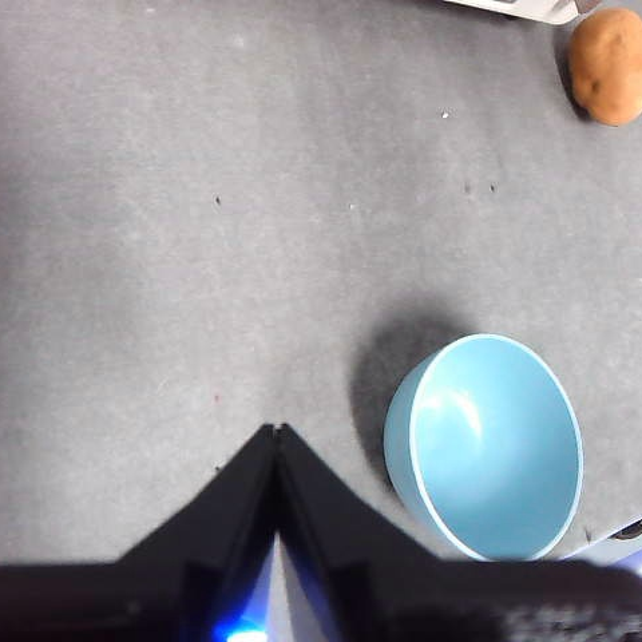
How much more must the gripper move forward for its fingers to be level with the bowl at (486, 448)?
21.8 cm
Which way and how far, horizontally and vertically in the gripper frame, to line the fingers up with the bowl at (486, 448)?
right: 12.8 cm, then down: 13.3 cm
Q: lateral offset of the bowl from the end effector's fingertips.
right: 12.8 cm
